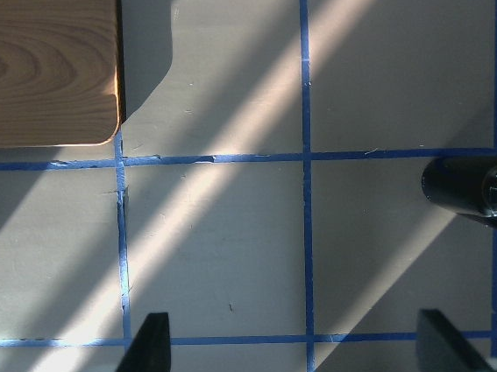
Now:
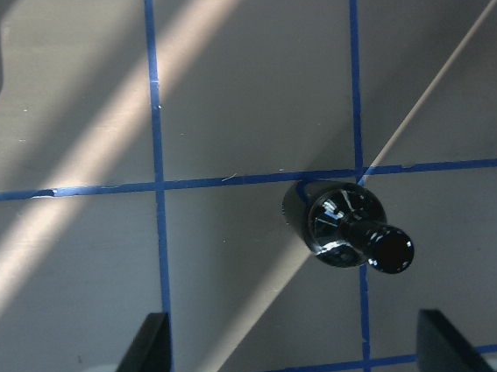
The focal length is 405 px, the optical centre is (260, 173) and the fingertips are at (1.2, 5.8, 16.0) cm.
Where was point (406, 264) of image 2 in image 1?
out of view
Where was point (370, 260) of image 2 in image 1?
out of view
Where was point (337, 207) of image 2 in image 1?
out of view
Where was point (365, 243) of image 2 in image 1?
out of view
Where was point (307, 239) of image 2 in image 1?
[479, 206]
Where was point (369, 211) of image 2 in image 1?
out of view
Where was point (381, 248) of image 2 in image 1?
out of view
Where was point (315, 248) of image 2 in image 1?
[486, 212]
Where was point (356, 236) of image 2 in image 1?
out of view
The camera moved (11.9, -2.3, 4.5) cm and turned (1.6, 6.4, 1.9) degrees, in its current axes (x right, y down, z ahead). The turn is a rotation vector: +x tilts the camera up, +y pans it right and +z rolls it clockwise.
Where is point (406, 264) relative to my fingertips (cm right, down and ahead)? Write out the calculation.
Match in image 1: out of view, so can't triangulate
Depth ≈ 25.3 cm
Right of the camera = (x − centre x) × depth / focal length = (406 − 260) × 25.3 / 405 = 9.1 cm
Down from the camera = (y − centre y) × depth / focal length = (264 − 173) × 25.3 / 405 = 5.7 cm
From the fingertips = (right, down, depth) − fingertips = (9.1, 5.7, 25.3) − (1.2, 5.8, 16.0) = (7.9, -0.1, 9.3) cm
If I closed now, would that point be between the fingertips? no
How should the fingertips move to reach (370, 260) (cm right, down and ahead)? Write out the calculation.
Match in image 1: out of view, so can't triangulate
Depth ≈ 25.7 cm
Right of the camera = (x − centre x) × depth / focal length = (370 − 260) × 25.7 / 405 = 7.0 cm
Down from the camera = (y − centre y) × depth / focal length = (260 − 173) × 25.7 / 405 = 5.5 cm
From the fingertips = (right, down, depth) − fingertips = (7.0, 5.5, 25.7) − (1.2, 5.8, 16.0) = (5.8, -0.3, 9.7) cm
If I closed now, would that point be between the fingertips? no
